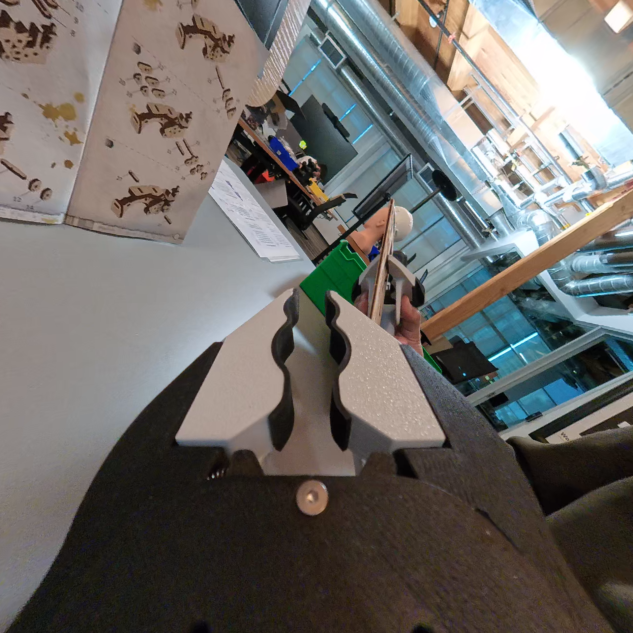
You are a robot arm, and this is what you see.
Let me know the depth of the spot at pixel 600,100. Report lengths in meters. 1.82 metres.
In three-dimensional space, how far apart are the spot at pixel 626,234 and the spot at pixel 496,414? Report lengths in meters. 3.50 metres.
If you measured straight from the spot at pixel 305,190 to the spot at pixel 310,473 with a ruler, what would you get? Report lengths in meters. 3.35 metres.
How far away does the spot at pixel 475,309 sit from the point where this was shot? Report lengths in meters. 2.64 metres.
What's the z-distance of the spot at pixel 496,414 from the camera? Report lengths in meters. 4.65 metres.
